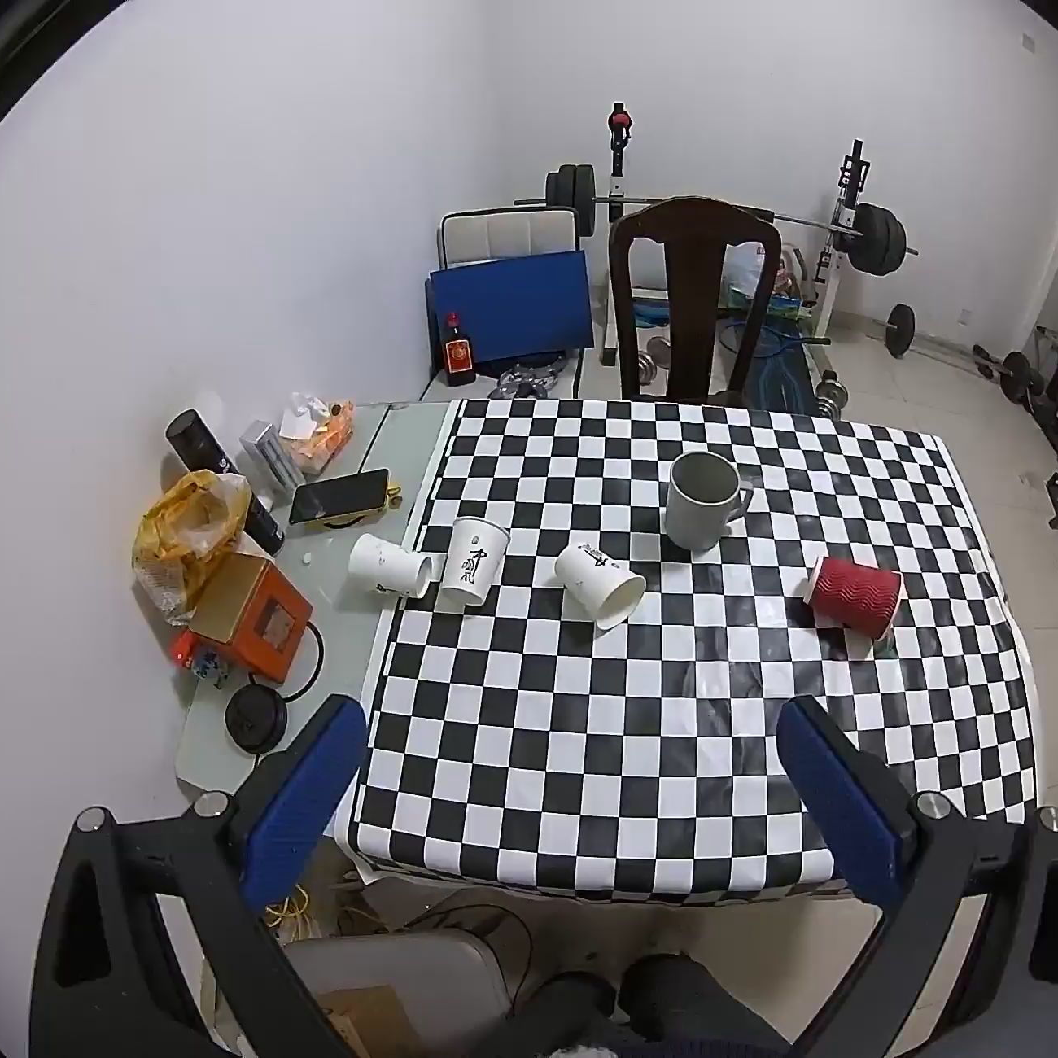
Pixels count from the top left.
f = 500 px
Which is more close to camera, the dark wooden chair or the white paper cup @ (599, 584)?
The white paper cup sits closer.
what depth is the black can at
18.4 inches.
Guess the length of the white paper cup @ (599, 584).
4.1 inches.
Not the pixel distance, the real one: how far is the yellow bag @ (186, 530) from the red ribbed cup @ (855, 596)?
Estimated: 30.4 inches.
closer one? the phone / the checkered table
I'd say the checkered table.
